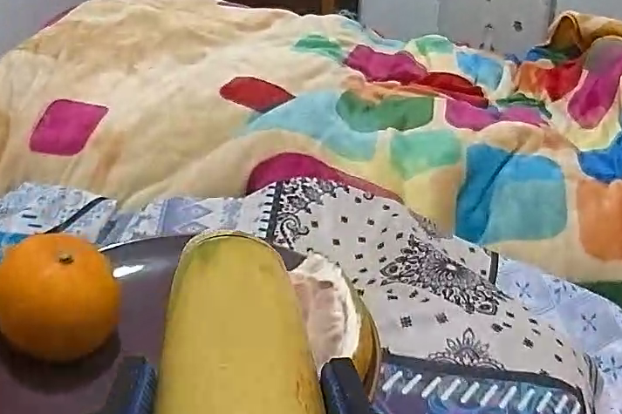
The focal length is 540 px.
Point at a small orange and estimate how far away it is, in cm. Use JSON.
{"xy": [56, 296], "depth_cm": 23.9}
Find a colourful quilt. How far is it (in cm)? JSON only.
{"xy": [598, 159], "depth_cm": 53.8}
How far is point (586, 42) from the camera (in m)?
0.804
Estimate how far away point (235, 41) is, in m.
0.851
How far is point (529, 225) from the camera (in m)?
0.456
